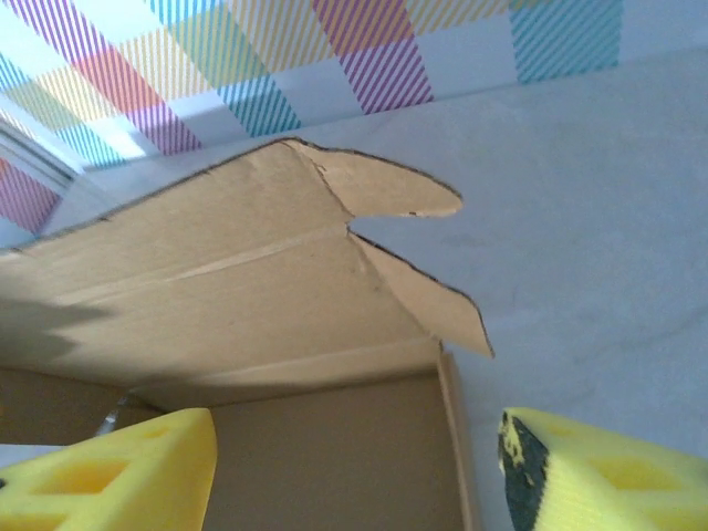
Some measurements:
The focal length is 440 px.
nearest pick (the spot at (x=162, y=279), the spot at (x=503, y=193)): the spot at (x=162, y=279)
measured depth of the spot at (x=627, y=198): 34.0 centimeters
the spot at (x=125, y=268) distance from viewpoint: 18.4 centimeters
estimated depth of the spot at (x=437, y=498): 28.7 centimeters
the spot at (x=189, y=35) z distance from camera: 47.8 centimeters
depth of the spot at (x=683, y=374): 27.2 centimeters
